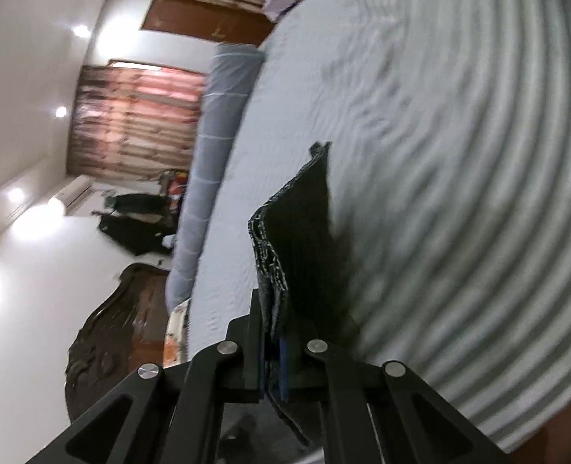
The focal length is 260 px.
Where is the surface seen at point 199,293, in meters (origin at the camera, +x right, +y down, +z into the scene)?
(-0.346, 0.252, 0.977)

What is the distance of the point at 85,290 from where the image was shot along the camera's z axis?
1643mm

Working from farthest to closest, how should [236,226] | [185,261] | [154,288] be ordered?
[154,288] → [185,261] → [236,226]

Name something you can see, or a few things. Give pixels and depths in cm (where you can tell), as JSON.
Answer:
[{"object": "striped bed", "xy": [455, 137], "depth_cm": 10.8}, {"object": "pants", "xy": [298, 215]}]

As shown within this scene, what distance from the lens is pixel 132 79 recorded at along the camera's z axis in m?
2.58

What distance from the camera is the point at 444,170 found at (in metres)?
0.12

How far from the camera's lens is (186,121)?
3.12m

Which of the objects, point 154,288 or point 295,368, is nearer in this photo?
point 295,368

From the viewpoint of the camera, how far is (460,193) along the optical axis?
104mm

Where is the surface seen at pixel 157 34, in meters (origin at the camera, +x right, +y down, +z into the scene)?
(-1.687, -2.719, 2.375)

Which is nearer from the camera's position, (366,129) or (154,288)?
(366,129)

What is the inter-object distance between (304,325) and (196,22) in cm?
390.8

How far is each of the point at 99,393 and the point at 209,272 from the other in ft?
4.15

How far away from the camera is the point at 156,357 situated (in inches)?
54.06

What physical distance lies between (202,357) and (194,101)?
3.65m

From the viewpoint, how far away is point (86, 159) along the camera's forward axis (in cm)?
291.1

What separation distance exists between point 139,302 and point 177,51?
316.8 centimetres

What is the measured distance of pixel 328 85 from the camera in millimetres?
261
